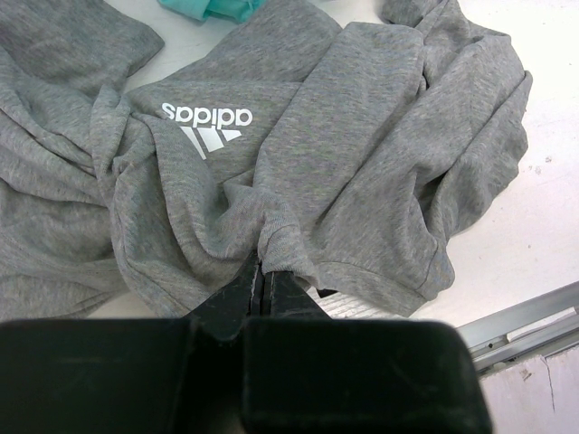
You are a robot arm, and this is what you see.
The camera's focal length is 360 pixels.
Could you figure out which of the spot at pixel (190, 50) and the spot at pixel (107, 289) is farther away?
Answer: spot at pixel (190, 50)
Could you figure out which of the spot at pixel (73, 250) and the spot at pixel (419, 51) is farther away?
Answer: spot at pixel (419, 51)
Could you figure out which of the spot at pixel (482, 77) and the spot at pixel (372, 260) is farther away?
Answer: spot at pixel (482, 77)
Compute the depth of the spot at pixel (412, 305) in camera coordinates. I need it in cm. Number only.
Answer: 24.8
